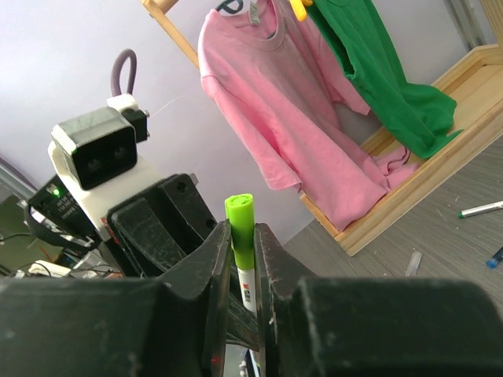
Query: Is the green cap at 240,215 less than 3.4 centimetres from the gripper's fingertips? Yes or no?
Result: Yes.
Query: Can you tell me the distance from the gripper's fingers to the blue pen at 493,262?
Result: Roughly 43 centimetres.
